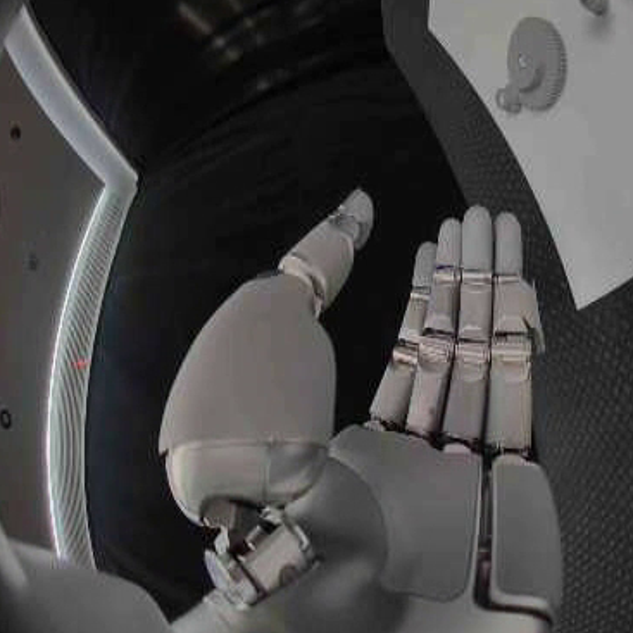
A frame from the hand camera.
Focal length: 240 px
The nearer to the camera, of the spot at pixel column 438, row 200 and the spot at pixel column 468, row 157, is the spot at pixel column 468, row 157.
The spot at pixel column 418, row 195 lies at roughly 62 centimetres from the camera.
Straight-line distance, the spot at pixel column 468, row 157 to the spot at pixel column 418, row 195: 43 centimetres.
The spot at pixel column 530, row 116 lies at a distance from the spot at pixel column 509, row 111 of about 2 centimetres.
